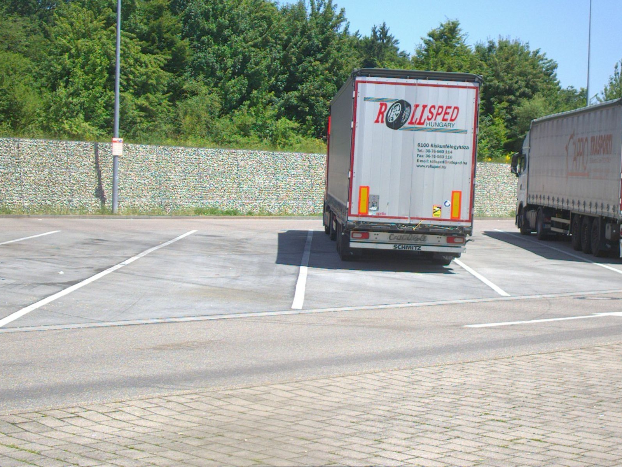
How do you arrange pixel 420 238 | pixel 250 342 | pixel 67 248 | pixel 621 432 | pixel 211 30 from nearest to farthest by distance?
pixel 621 432 < pixel 250 342 < pixel 420 238 < pixel 67 248 < pixel 211 30

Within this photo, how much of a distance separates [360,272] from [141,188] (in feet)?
80.9

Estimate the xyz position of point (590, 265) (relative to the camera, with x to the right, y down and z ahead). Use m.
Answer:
(6.47, 0.75, 30.78)

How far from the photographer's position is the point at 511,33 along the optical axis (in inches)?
2880

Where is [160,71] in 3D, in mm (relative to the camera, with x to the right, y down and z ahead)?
(-5986, -6412, 53054)

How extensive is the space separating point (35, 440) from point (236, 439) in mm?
1141

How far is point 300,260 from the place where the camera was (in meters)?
28.6

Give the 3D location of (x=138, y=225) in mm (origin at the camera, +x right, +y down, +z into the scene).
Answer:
(-5308, -247, 41041)

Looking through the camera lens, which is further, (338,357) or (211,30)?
(211,30)

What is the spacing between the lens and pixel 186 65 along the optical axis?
55.8 metres

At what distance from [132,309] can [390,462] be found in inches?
440

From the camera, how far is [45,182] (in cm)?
4653

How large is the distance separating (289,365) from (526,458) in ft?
15.8

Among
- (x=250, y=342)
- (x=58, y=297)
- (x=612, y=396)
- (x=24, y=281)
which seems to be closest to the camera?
(x=612, y=396)

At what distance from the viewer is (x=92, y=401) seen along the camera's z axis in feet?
31.9

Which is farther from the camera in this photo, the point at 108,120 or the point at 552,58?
the point at 552,58

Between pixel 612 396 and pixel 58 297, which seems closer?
pixel 612 396

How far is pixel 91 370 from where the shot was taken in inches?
459

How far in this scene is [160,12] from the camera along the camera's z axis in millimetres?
55967

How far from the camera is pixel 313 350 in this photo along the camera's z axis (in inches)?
529

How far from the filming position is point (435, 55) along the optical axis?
7131cm

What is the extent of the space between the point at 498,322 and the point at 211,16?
136 feet

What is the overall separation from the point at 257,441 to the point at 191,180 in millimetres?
43578
